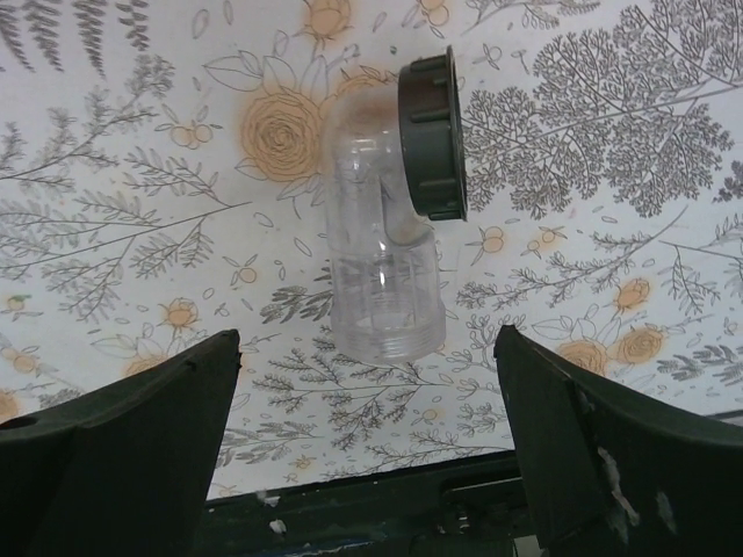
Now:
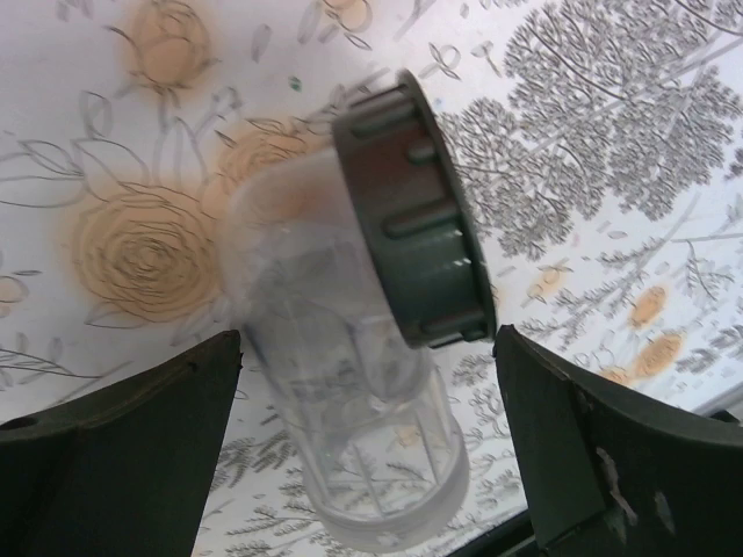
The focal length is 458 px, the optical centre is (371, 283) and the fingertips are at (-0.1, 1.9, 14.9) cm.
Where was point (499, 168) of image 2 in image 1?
[518, 139]
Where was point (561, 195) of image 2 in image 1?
[564, 173]
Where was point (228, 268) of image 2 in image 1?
[323, 151]
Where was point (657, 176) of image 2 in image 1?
[649, 181]
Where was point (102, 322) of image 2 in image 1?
[243, 169]
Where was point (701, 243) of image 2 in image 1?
[688, 251]
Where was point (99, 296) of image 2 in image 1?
[247, 152]
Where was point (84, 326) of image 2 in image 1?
[233, 169]
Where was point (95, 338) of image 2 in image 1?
[236, 179]
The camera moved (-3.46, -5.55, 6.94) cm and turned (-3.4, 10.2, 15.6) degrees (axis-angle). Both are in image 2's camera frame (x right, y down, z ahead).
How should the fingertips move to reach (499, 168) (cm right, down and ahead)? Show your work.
In image 1: (518, 139)
Lens distortion: small
With the camera's turn undone = (518, 139) rotated by (3.4, -10.2, -15.6) degrees = (389, 91)
Parallax in x = 389 - 499 = -110 px
Pixels from centre = 389 - 371 = 18 px
Depth = (focal length * move right - pixels from centre * move ahead) / parallax = (458 * (-3.46) - 18 * 6.94) / (-110) = (-1584.68 - 124.92) / (-110) = -1709.6 / (-110) = 15.5 cm
Right of the camera = (x - centre x) * depth / focal length = (499 - 371) * 15.5 / 458 = 4.3 cm
Down from the camera = (y - centre y) * depth / focal length = (168 - 283) * 15.5 / 458 = -3.9 cm
Offset = (right, down, depth) - fingertips = (4.3, -3.9, 15.5) - (-0.1, 1.9, 14.9) = (4.4, -5.8, 0.6) cm
Between the fingers? no
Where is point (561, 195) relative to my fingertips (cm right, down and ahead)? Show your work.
In image 1: (564, 173)
Lens distortion: small
With the camera's turn undone = (564, 173) rotated by (3.4, -10.2, -15.6) degrees = (439, 115)
Parallax in x = 439 - 561 = -122 px
Pixels from centre = 439 - 371 = 68 px
Depth = (focal length * move right - pixels from centre * move ahead) / parallax = (458 * (-3.46) - 68 * 6.94) / (-122) = (-1584.68 - 471.92) / (-122) = -2056.6 / (-122) = 16.9 cm
Right of the camera = (x - centre x) * depth / focal length = (561 - 371) * 16.9 / 458 = 7.0 cm
Down from the camera = (y - centre y) * depth / focal length = (195 - 283) * 16.9 / 458 = -3.2 cm
Offset = (right, down, depth) - fingertips = (7.0, -3.2, 16.9) - (-0.1, 1.9, 14.9) = (7.1, -5.1, 2.0) cm
Between the fingers? no
